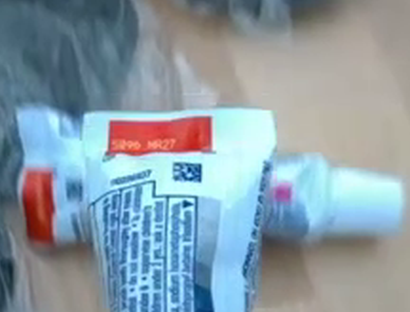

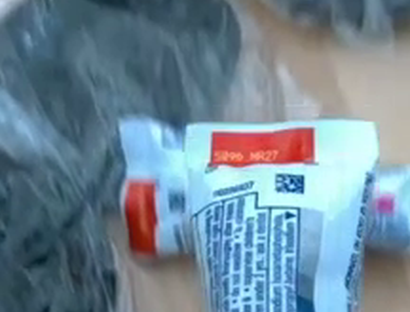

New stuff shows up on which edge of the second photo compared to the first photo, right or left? left
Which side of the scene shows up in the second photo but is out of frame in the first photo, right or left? left
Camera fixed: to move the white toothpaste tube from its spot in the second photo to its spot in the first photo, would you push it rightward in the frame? no
